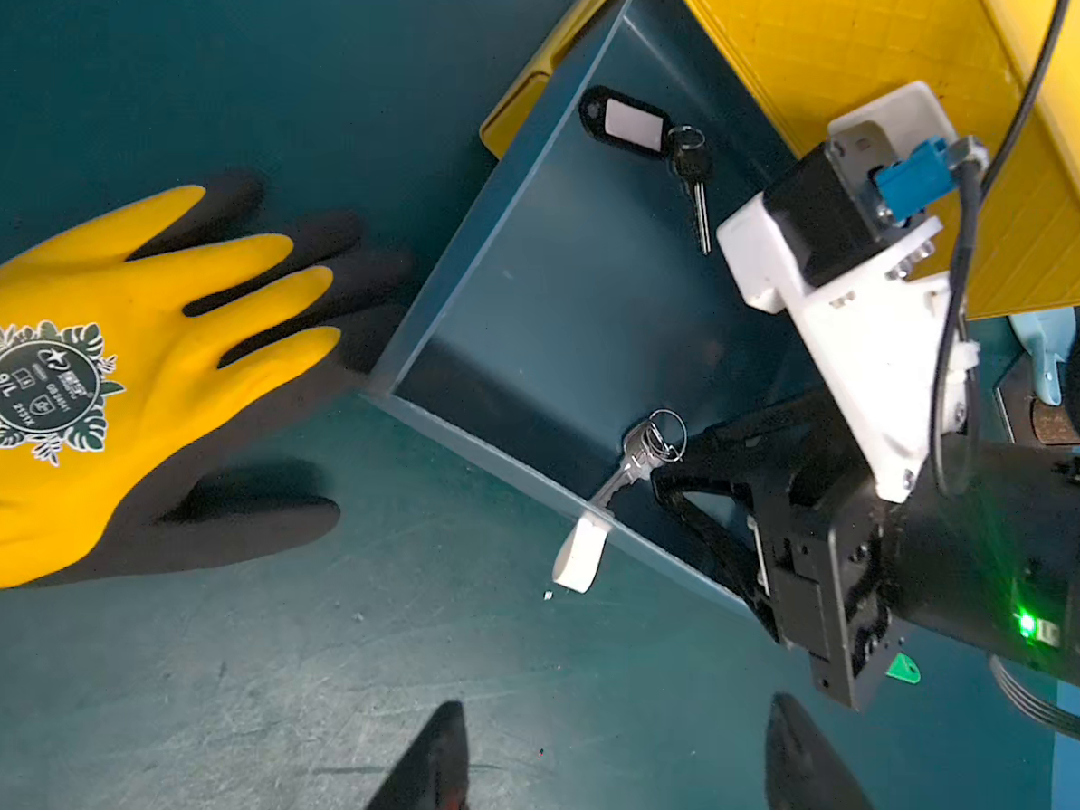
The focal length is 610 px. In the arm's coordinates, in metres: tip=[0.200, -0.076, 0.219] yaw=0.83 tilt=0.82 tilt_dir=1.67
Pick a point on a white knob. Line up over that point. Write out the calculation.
White knob: pixel (582, 551)
Going straight down, the gripper lands at: (339, 523)
Gap right in the picture ≈ 0.074 m
Gap up in the picture ≈ -0.008 m
Picture right, in the arm's axes = (cos(yaw), sin(yaw)) = (cos(0.83), sin(0.83)) = (0.675, 0.738)
Picture up, in the arm's axes = (-sin(yaw), cos(yaw)) = (-0.738, 0.675)
Move = gap right × picture right + gap up × picture up = 0.074 × (0.675, 0.738) + (-0.008) × (-0.738, 0.675) = (0.056, 0.049) m
Goal = tip + move = (0.200, -0.076) + (0.056, 0.049) = (0.256, -0.027) m
Length of the move = √(0.056² + 0.049²) = 0.074 m
Already lined up (within 0.02 m)? 0.074 ≥ 0.02, so no
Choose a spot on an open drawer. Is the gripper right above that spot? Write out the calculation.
Open drawer: pixel (543, 298)
Going straight down, the gripper lands at: (339, 523)
Gap right in the picture ≈ 0.053 m
Gap up in the picture ≈ 0.083 m
Picture right, in the arm's axes = (cos(yaw), sin(yaw)) = (cos(0.83), sin(0.83)) = (0.675, 0.738)
Picture up, in the arm's axes = (-sin(yaw), cos(yaw)) = (-0.738, 0.675)
Move = gap right × picture right + gap up × picture up = 0.053 × (0.675, 0.738) + 0.083 × (-0.738, 0.675) = (-0.025, 0.095) m
Goal = tip + move = (0.200, -0.076) + (-0.025, 0.095) = (0.175, 0.019) m
Length of the move = √((-0.025)² + 0.095²) = 0.098 m
Lined up (within 0.02 m)? 0.098 ≥ 0.02, so no
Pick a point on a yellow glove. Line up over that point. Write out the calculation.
Yellow glove: pixel (43, 376)
Going straight down, the gripper lands at: (339, 523)
Gap right in the picture ≈ -0.095 m
Gap up in the picture ≈ 0.055 m
Picture right, in the arm's axes = (cos(yaw), sin(yaw)) = (cos(0.83), sin(0.83)) = (0.675, 0.738)
Picture up, in the arm's axes = (-sin(yaw), cos(yaw)) = (-0.738, 0.675)
Move = gap right × picture right + gap up × picture up = -0.095 × (0.675, 0.738) + 0.055 × (-0.738, 0.675) = (-0.105, -0.033) m
Goal = tip + move = (0.200, -0.076) + (-0.105, -0.033) = (0.095, -0.109) m
Length of the move = √((-0.105)² + (-0.033)²) = 0.110 m
Already lined up (within 0.02 m)? 0.110 ≥ 0.02, so no
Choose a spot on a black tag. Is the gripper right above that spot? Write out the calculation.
Black tag: pixel (621, 115)
Going straight down, the gripper lands at: (339, 523)
Gap right in the picture ≈ 0.077 m
Gap up in the picture ≈ 0.152 m
Picture right, in the arm's axes = (cos(yaw), sin(yaw)) = (cos(0.83), sin(0.83)) = (0.675, 0.738)
Picture up, in the arm's axes = (-sin(yaw), cos(yaw)) = (-0.738, 0.675)
Move = gap right × picture right + gap up × picture up = 0.077 × (0.675, 0.738) + 0.152 × (-0.738, 0.675) = (-0.060, 0.159) m
Goal = tip + move = (0.200, -0.076) + (-0.060, 0.159) = (0.140, 0.083) m
Length of the move = √((-0.060)² + 0.159²) = 0.170 m
Lined up (within 0.02 m)? 0.170 ≥ 0.02, so no
